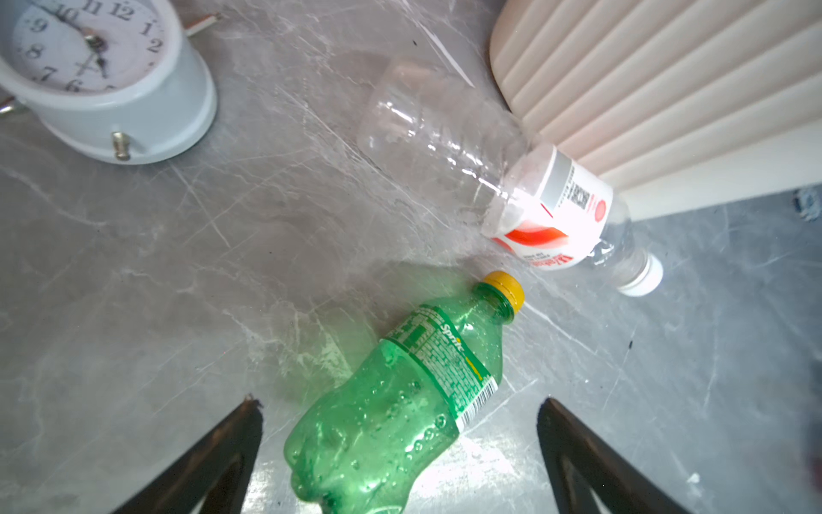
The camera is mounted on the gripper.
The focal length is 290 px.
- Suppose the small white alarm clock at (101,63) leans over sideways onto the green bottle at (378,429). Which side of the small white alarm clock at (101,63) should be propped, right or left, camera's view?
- Right.
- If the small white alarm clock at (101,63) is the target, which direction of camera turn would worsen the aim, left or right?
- Right.
